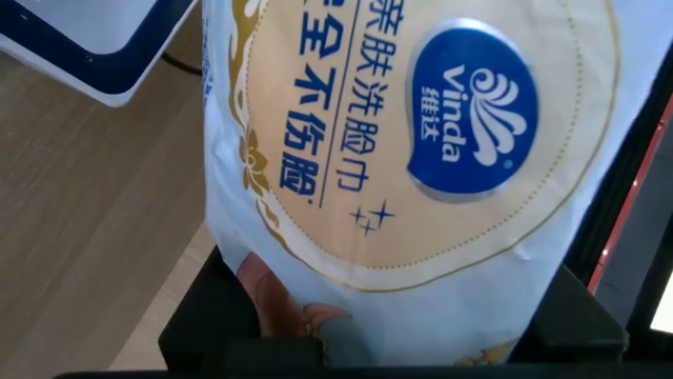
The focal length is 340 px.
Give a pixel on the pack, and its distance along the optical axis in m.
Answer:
[409,158], 0.055 m

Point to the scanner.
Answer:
(95, 47)

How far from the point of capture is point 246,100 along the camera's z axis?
59 millimetres

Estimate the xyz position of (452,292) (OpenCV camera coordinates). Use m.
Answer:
(0.021, 0.019, 0.062)

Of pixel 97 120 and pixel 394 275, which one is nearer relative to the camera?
pixel 394 275

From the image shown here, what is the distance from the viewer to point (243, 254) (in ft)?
0.240

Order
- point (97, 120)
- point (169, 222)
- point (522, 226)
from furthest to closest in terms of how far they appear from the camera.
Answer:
point (169, 222) → point (97, 120) → point (522, 226)

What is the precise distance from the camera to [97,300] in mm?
273

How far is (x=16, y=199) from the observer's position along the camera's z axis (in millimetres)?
183

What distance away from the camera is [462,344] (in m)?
0.066

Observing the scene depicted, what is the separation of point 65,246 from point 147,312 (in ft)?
0.469

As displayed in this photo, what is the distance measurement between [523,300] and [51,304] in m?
0.298

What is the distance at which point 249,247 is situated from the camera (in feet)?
0.233

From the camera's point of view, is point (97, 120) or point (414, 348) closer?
point (414, 348)

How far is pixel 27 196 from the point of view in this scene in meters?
0.187

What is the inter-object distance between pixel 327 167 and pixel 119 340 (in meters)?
0.367

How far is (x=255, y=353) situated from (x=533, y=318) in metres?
0.058

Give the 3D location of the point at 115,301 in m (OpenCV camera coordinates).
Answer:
(-0.190, 0.098, 0.291)

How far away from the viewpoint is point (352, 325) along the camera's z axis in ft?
0.222
